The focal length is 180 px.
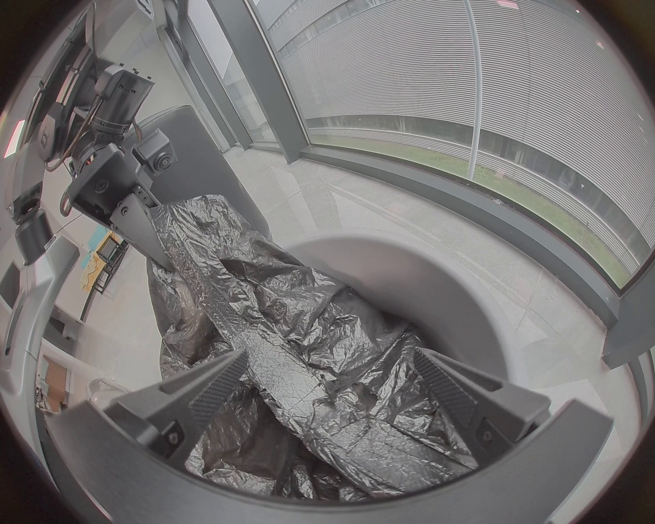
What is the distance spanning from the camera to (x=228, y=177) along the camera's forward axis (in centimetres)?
35.1

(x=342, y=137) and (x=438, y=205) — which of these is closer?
(x=438, y=205)

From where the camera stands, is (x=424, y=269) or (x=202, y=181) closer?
(x=424, y=269)

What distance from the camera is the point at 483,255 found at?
12.19 inches

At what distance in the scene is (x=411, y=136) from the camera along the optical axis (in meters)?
0.435

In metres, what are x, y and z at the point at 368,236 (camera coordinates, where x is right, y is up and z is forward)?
(0.031, 0.019, 0.128)

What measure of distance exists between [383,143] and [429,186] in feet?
0.851

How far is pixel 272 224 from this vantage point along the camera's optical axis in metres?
0.599

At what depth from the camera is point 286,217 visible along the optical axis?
0.597 meters

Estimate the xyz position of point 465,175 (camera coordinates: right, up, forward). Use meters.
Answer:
(0.380, 0.240, 0.376)

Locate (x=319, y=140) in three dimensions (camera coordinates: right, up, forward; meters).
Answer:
(-0.040, 0.638, 0.805)

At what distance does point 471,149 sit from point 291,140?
831 mm

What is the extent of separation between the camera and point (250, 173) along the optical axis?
1062 millimetres

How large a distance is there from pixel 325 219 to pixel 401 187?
26.2 centimetres

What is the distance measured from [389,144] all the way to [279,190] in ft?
1.616

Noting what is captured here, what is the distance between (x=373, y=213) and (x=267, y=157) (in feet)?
3.628

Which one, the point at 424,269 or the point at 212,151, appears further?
the point at 212,151

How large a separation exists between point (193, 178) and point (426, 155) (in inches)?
24.04

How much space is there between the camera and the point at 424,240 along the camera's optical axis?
1.248 feet

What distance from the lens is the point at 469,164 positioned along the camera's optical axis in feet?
1.132

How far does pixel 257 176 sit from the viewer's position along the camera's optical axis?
0.968 m

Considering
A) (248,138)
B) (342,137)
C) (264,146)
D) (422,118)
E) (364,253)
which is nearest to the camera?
(364,253)

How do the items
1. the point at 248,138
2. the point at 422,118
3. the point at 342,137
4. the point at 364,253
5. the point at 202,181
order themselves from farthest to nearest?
the point at 248,138, the point at 342,137, the point at 422,118, the point at 202,181, the point at 364,253
